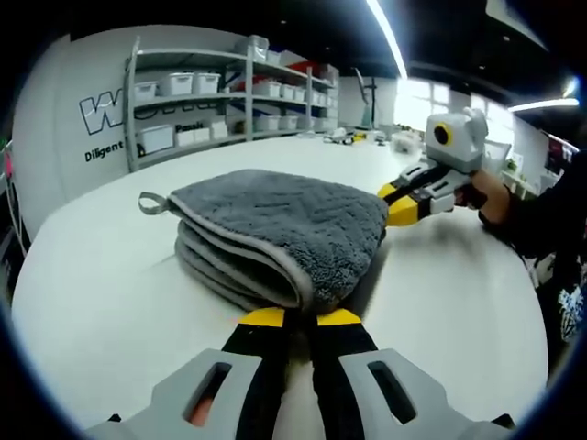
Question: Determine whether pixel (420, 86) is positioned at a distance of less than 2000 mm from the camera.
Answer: no

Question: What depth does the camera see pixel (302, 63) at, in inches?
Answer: about 140.3 in

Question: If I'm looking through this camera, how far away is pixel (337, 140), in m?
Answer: about 1.057 m

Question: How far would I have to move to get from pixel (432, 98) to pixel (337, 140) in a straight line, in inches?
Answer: about 218.5 in

